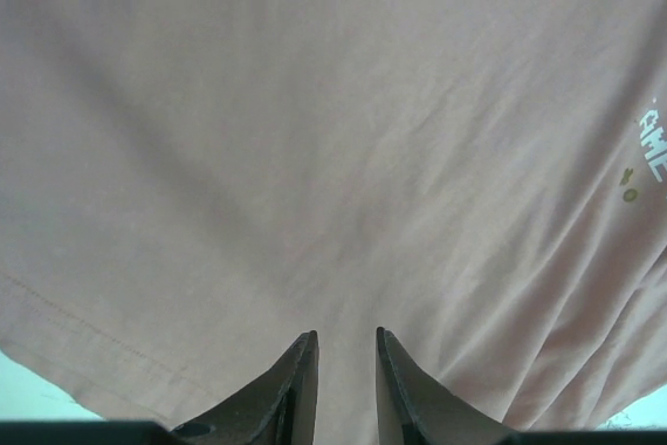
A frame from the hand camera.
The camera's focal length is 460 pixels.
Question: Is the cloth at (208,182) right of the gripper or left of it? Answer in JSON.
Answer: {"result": "left"}

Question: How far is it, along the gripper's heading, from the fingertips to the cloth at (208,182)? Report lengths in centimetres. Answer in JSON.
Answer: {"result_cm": 7.6}

